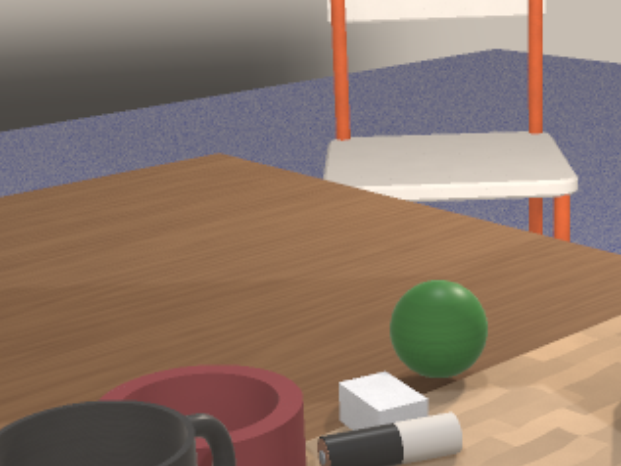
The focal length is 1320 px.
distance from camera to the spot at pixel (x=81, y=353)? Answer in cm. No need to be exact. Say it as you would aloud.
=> eighty-four centimetres
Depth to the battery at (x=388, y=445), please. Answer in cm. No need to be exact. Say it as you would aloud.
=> sixty-five centimetres
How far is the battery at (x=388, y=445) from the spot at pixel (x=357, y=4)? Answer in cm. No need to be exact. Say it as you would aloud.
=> one hundred ninety-seven centimetres
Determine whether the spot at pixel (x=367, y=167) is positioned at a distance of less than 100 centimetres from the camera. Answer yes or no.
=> no
